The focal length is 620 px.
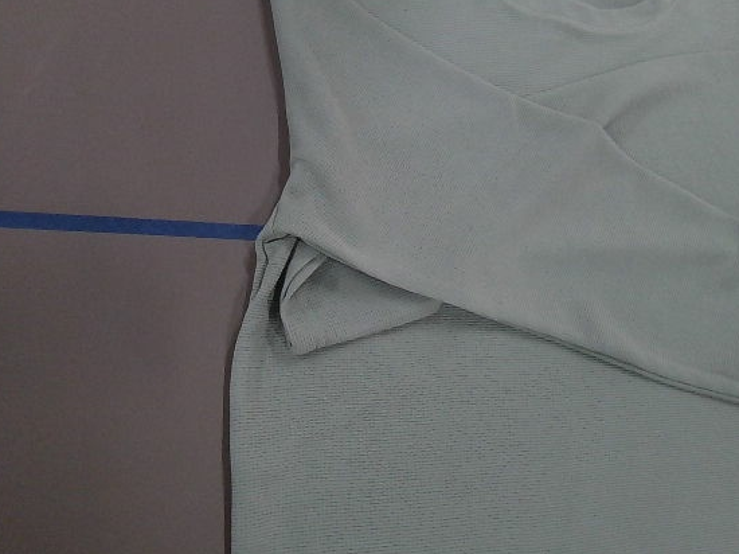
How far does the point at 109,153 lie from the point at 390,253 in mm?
180

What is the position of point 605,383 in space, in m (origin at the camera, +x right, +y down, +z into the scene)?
(0.153, 0.069, 0.404)

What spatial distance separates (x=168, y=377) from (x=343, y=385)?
100 millimetres

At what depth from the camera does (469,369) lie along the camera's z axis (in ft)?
1.272

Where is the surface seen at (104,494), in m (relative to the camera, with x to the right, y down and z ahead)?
(-0.141, 0.115, 0.329)

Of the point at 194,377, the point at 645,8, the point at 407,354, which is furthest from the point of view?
the point at 645,8

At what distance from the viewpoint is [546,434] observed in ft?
1.269

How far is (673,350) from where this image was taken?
0.420 metres

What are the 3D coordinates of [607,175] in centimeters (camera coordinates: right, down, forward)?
(17.0, -7.2, 44.9)

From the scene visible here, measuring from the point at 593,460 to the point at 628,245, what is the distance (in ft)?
0.492

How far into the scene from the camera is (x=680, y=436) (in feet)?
1.329

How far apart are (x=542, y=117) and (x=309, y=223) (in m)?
0.192

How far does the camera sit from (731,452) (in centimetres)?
40.9

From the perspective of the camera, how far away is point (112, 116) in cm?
38.4

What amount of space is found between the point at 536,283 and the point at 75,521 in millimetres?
304

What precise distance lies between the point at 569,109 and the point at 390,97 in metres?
0.134

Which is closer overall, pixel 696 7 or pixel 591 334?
pixel 591 334

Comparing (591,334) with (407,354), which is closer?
(407,354)

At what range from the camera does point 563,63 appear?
0.467 meters

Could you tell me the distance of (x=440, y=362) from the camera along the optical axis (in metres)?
0.385

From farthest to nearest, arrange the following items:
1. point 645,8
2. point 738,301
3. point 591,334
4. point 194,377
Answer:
1. point 645,8
2. point 738,301
3. point 591,334
4. point 194,377

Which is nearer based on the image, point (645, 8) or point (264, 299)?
point (264, 299)

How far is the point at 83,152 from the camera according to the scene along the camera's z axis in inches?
14.74
